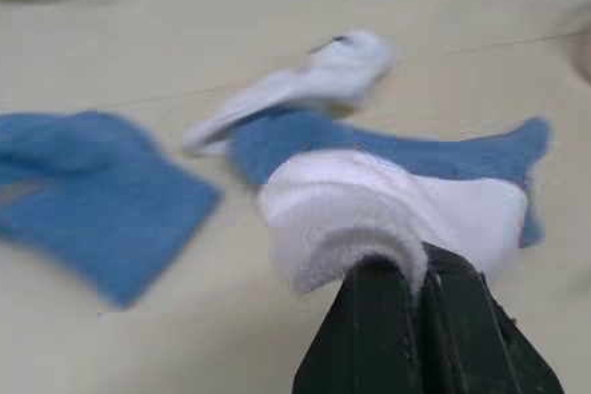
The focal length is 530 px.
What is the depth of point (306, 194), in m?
0.104
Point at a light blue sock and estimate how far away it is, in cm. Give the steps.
Pixel: (275, 135)
Edges: (230, 145), (542, 154)
Size in pixels = sqrt((542 - 230)^2 + (154 - 145)^2) = 312 px
Actual size ≈ 18.4 cm
Depth = focal length * actual size / size in pixels = 530 * 18.4 / 312 = 31.3 cm
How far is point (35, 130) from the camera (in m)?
0.245
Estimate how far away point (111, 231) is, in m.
0.240
